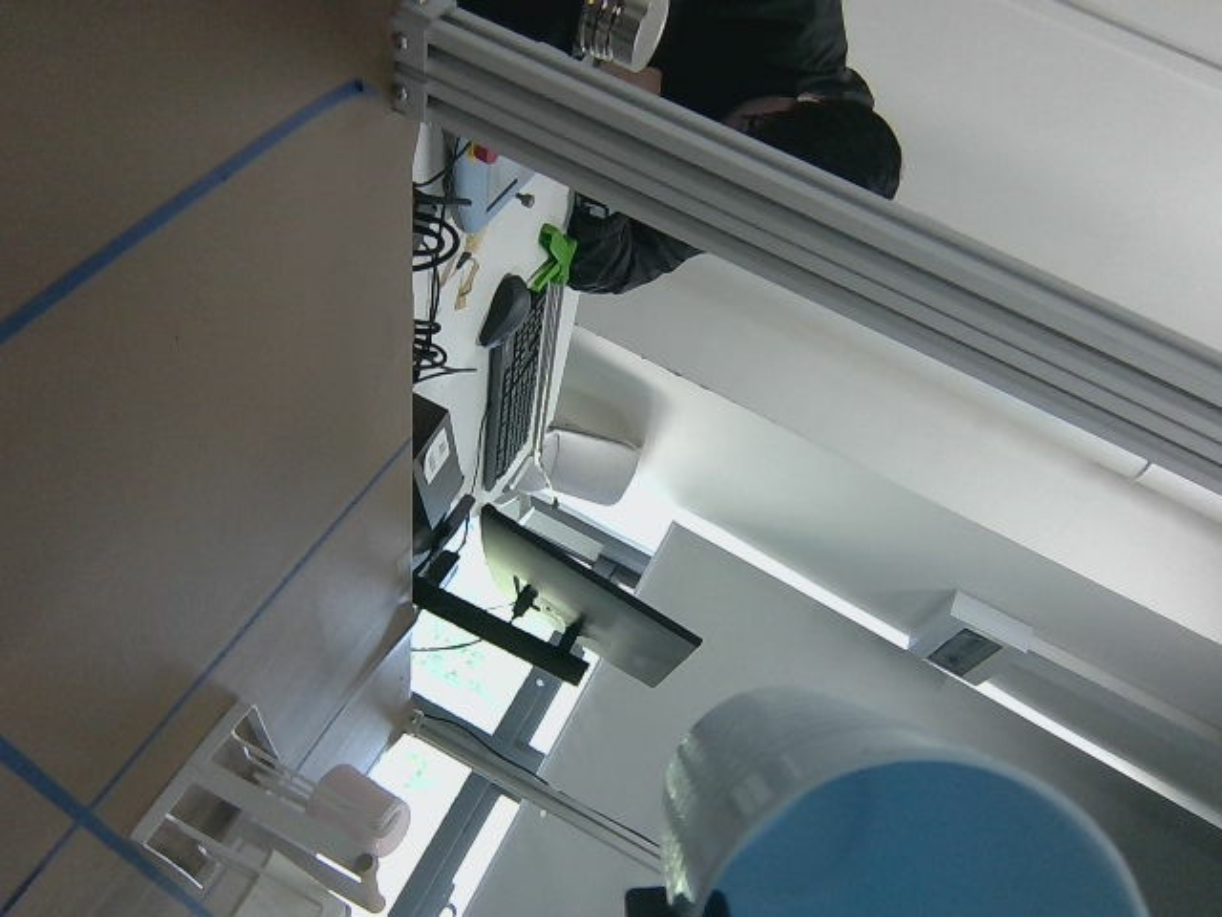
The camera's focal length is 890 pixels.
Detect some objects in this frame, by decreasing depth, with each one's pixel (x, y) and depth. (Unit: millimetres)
aluminium profile beam: [522, 784], 1421 mm
black keyboard: [514, 365], 1356 mm
green clamp: [560, 249], 1293 mm
computer monitor: [634, 639], 1194 mm
black computer mouse: [510, 302], 1184 mm
black box: [438, 478], 1108 mm
aluminium profile beam: [1104, 369], 445 mm

